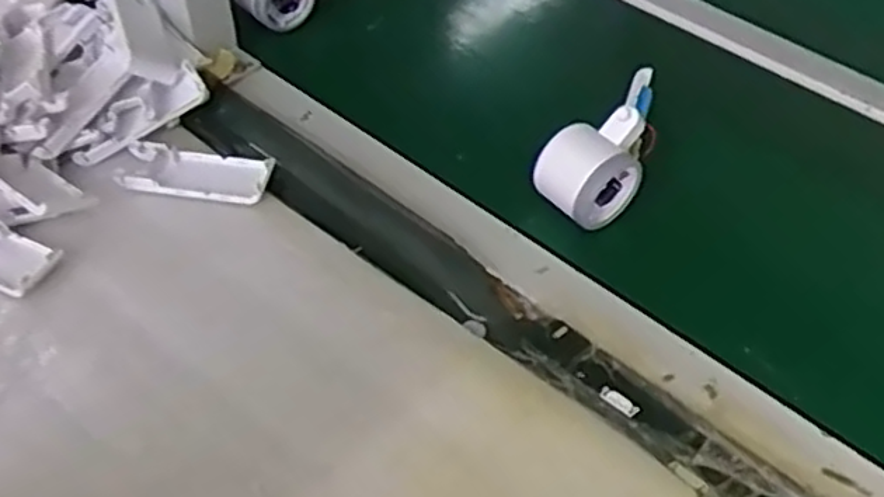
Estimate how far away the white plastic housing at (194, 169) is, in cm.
59.4
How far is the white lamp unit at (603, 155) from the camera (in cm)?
61.3
